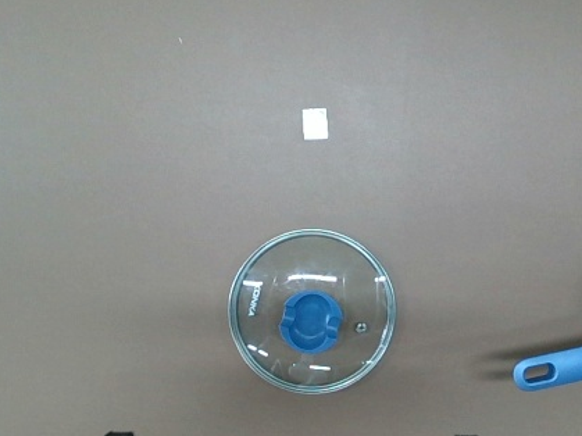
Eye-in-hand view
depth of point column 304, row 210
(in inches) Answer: Point column 304, row 210 sits about 22.0 in away.
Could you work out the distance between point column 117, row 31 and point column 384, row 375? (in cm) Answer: They're about 44.9 cm apart.
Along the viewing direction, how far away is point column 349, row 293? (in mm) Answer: 561 mm.
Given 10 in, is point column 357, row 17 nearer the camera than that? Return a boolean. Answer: False
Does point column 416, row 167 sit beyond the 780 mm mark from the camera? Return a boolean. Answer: False
